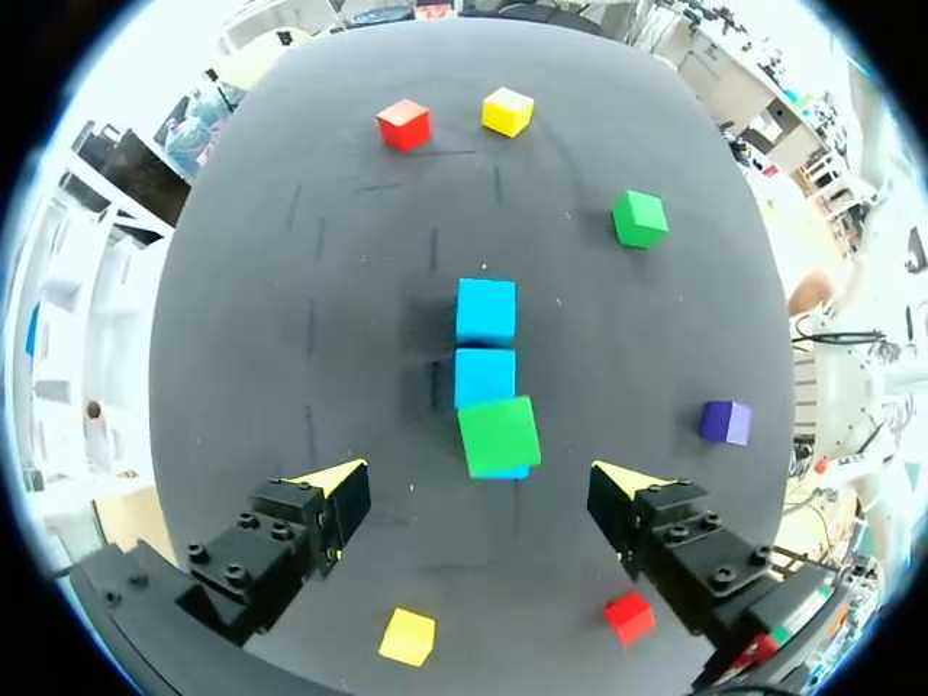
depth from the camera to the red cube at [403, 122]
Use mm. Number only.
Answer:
173
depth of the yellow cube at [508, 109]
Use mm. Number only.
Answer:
179
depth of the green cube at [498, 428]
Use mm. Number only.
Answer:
122
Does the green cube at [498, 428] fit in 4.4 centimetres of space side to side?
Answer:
Yes.
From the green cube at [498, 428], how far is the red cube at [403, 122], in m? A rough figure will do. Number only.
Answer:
0.22
